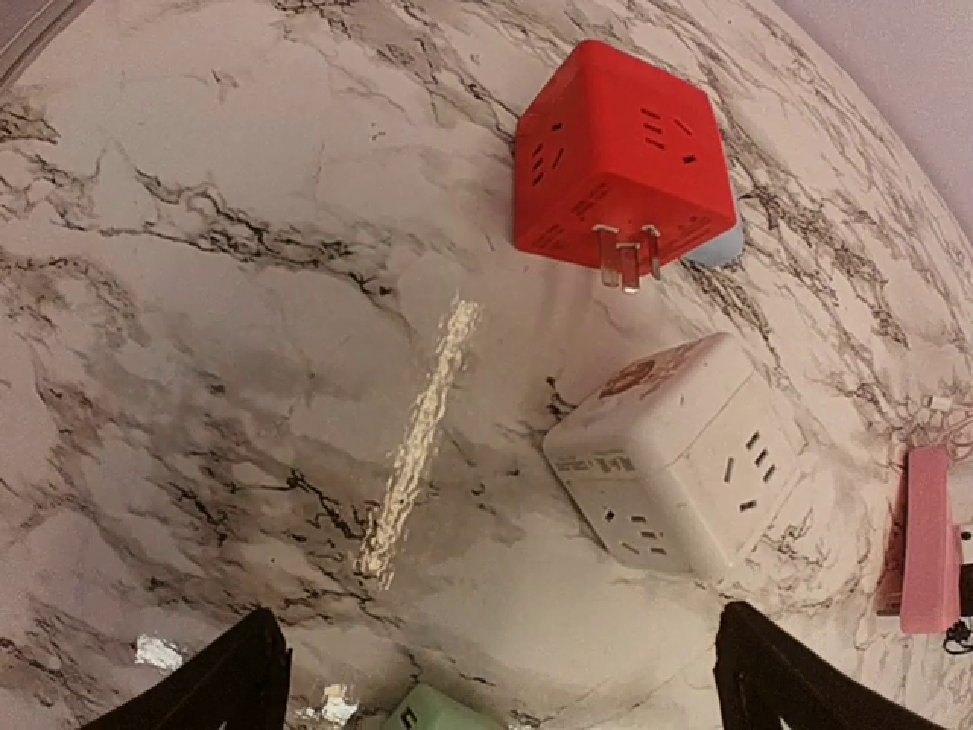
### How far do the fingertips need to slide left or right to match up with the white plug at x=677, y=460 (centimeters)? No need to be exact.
5 cm right

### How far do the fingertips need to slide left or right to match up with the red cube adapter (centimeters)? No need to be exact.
4 cm right

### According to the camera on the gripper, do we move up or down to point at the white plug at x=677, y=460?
Up

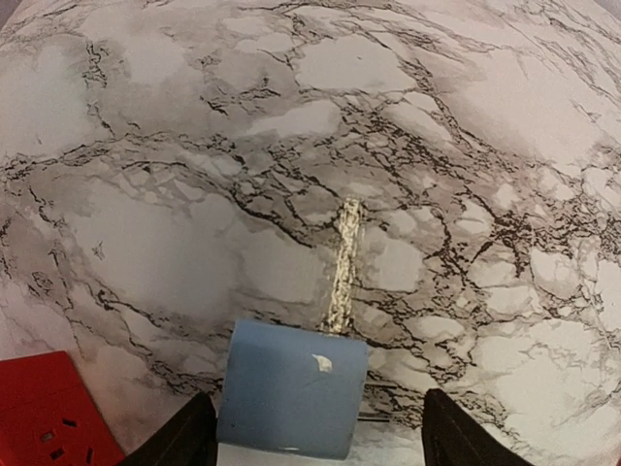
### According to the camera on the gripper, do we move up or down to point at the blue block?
Up

